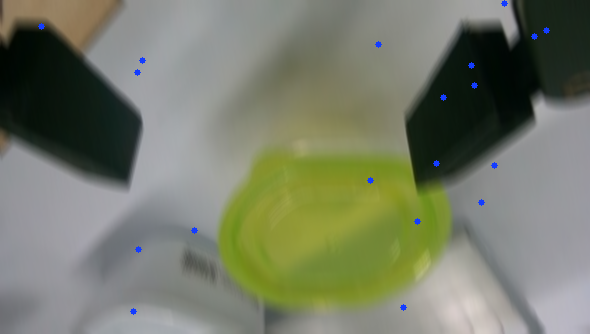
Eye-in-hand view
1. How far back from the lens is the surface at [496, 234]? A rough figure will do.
About 0.23 metres.
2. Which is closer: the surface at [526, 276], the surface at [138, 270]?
It's the surface at [138, 270].
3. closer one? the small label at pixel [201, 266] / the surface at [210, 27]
Pretty sure it's the surface at [210, 27].
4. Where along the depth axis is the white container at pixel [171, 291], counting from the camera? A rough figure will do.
That's 0.17 metres.
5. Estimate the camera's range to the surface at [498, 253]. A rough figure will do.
It's roughly 0.24 metres from the lens.
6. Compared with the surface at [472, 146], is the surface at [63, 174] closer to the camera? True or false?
False.
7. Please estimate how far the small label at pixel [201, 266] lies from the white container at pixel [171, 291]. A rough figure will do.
They're about 0.03 metres apart.
